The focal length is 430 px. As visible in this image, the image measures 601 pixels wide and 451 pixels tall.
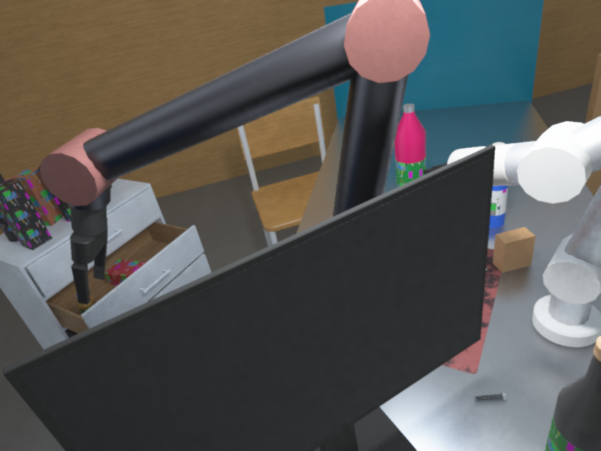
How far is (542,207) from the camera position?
48.50 inches

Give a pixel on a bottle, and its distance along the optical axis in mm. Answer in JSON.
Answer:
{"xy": [409, 147], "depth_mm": 1225}

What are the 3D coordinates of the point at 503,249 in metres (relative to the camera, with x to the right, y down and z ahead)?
(0.469, 0.056, 1.003)

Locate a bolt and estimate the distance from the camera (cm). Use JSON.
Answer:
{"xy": [491, 397], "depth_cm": 76.8}

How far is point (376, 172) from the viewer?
0.639 metres

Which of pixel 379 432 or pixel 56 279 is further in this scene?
pixel 56 279

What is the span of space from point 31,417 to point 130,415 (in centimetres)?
180.0

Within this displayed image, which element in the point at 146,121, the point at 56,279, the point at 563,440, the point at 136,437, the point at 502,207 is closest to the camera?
the point at 136,437

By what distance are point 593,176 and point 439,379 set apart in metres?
1.768

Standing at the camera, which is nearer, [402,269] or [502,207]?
[402,269]

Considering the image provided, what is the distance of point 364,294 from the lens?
0.548 m

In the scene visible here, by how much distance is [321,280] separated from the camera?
0.501m

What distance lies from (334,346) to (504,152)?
42.9cm

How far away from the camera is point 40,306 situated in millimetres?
1525

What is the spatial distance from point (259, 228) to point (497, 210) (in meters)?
1.821

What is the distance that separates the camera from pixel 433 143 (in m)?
1.700

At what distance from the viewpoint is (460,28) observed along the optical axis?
1.811 m

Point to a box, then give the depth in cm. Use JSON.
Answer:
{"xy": [513, 249], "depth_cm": 100.4}

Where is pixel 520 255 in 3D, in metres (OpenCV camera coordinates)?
(0.516, 0.069, 1.017)

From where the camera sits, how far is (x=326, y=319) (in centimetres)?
53.1
